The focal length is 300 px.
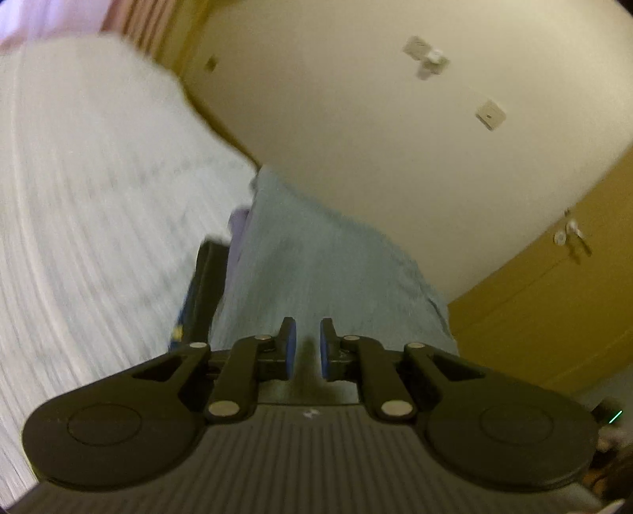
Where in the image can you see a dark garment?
(206, 284)

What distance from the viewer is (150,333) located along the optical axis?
1.023 ft

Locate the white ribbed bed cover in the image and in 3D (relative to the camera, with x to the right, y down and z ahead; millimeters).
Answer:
(87, 221), at (-324, -54, 324)

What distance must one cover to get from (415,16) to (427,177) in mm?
716

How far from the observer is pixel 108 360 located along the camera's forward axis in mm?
258

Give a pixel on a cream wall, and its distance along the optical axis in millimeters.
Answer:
(355, 118), 1184 millimeters

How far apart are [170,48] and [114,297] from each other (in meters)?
1.725

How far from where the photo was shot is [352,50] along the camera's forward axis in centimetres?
104.9

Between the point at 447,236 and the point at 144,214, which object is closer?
the point at 144,214

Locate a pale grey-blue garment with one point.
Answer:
[316,268]

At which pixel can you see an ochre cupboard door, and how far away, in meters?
(554, 301), 0.864 meters

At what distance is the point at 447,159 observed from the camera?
1.061 meters

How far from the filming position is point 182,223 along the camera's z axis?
427 mm

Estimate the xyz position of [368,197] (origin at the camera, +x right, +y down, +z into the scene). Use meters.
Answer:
(0.236, -0.277, 1.304)

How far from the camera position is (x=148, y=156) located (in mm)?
448

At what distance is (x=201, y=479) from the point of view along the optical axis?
0.129ft

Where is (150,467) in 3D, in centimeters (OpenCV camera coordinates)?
(-3.2, 4.0, 3.9)

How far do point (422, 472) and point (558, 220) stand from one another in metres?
1.289

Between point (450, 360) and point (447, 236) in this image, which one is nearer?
point (450, 360)

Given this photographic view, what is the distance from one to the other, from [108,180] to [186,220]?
0.513 feet

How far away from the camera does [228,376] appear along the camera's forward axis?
0.074 metres

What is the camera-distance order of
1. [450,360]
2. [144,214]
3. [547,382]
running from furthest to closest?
[547,382] → [144,214] → [450,360]
